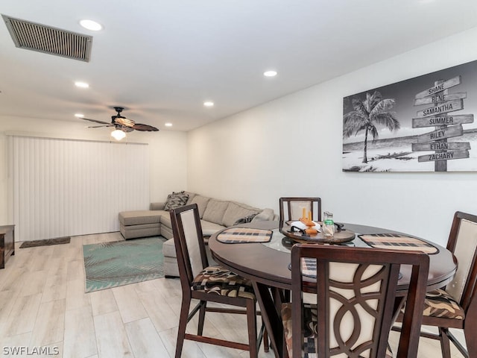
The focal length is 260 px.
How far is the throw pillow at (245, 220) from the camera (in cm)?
344.5
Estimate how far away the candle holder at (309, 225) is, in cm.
190.3
